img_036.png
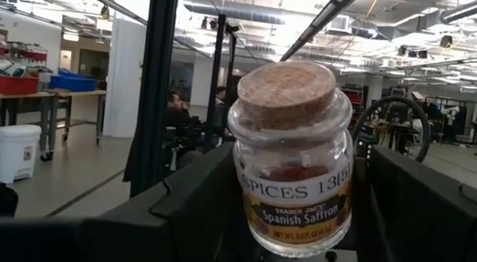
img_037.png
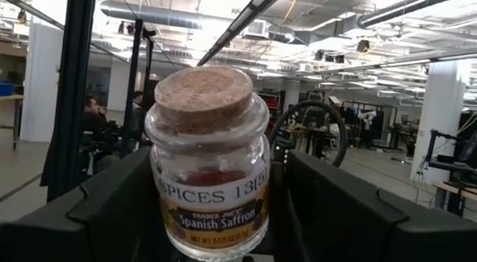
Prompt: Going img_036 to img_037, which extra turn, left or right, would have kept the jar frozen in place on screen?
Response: Left

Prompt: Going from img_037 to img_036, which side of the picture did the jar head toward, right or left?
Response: Right

